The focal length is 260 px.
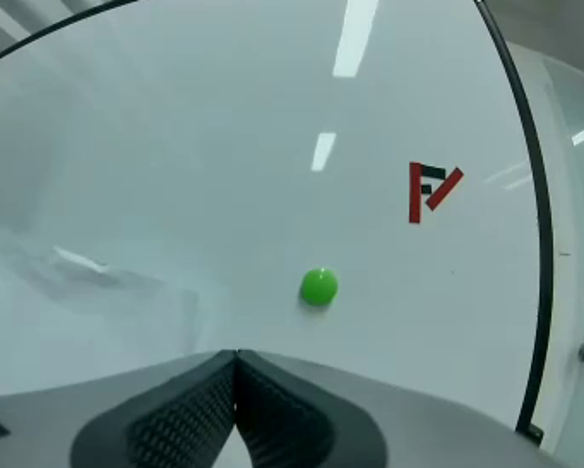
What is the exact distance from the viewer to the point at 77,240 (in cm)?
22.1

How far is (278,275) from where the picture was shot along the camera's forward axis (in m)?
0.222

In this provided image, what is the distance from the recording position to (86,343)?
209mm

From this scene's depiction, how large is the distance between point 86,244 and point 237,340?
18.9 centimetres

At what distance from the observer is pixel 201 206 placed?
0.229 m

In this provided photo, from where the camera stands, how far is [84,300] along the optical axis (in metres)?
0.214

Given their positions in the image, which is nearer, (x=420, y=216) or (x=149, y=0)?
(x=420, y=216)

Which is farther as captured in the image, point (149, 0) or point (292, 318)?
point (149, 0)

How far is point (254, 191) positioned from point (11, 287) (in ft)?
1.131

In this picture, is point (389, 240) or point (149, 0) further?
point (149, 0)

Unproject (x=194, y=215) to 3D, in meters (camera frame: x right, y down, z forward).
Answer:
(-0.090, -0.017, 0.228)

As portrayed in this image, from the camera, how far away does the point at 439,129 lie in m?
0.243

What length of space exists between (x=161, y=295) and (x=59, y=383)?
18.4 cm

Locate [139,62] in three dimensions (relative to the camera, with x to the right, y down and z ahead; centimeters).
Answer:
(-18.4, -21.9, 24.9)

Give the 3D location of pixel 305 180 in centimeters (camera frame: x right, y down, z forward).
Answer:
(1.3, -4.8, 23.4)

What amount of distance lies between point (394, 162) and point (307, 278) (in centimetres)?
13.5

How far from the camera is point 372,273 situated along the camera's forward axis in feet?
0.736

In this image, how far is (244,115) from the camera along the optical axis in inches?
9.49

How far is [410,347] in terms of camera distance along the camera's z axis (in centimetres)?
21.7

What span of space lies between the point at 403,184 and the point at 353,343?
0.147 metres

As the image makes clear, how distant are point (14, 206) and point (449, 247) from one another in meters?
0.516
